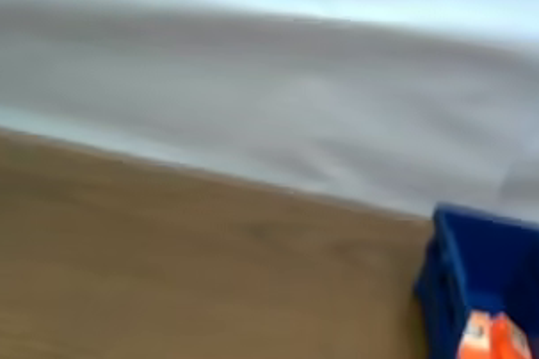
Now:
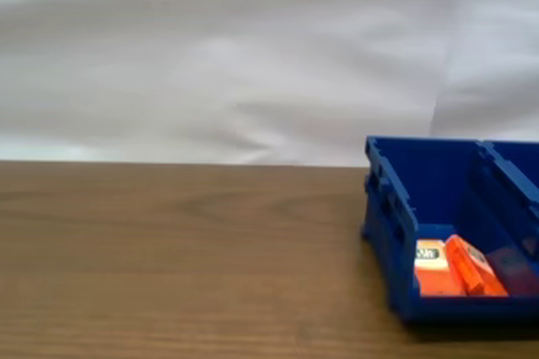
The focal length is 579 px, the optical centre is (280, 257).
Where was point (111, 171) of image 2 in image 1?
[188, 179]
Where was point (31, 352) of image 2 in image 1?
[98, 354]
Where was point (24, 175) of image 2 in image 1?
[109, 168]
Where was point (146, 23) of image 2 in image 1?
[249, 51]
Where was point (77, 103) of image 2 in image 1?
[170, 111]
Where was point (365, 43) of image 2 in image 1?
[452, 107]
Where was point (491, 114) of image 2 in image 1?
out of view
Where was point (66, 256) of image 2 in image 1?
[139, 262]
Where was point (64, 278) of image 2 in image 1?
[135, 284]
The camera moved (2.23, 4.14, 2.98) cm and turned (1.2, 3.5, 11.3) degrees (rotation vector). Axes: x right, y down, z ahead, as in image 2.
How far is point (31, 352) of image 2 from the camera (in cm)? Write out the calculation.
In image 1: (98, 354)
Lens distortion: small
Corrected for the turn = (98, 354) rotated by (-1.2, -3.5, -11.3) degrees = (82, 407)
Disparity in y = 407 - 352 = 55 px
Pixels from centre = 407 - 257 = 150 px
Depth = (focal length * move down - pixels from centre * move ahead) / disparity = (579 * 4.14 - 150 * 2.98) / 55 = (2397.06 - 447) / 55 = 1950.06 / 55 = 35.5 cm
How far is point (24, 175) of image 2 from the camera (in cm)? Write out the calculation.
In image 1: (109, 168)
Lens distortion: small
Corrected for the turn = (109, 168) rotated by (-1.2, -3.5, -11.3) degrees = (57, 218)
Disparity in y = 218 - 175 = 43 px
Pixels from centre = 218 - 257 = -39 px
Depth = (focal length * move down - pixels from centre * move ahead) / disparity = (579 * 4.14 - (-39) * 2.98) / 43 = (2397.06 - (-116.22)) / 43 = 2513.28 / 43 = 58.4 cm
